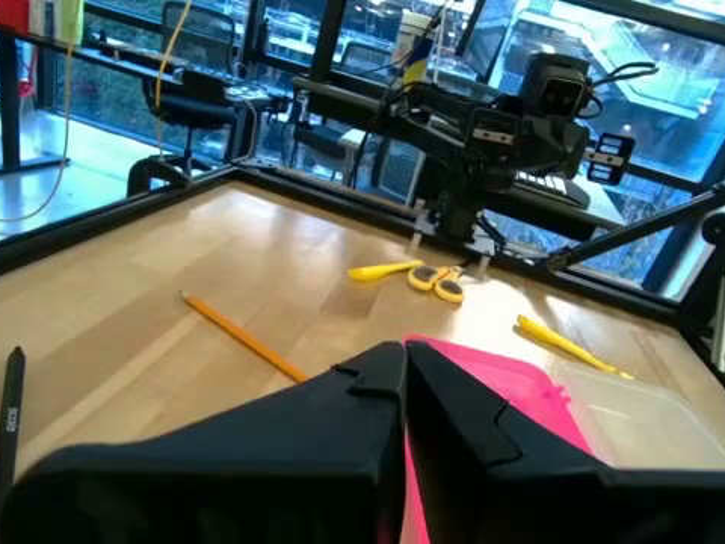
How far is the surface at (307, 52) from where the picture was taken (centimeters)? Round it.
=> 341 cm
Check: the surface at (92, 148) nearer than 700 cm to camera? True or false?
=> true
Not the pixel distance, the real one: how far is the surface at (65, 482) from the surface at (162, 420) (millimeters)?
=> 298 mm
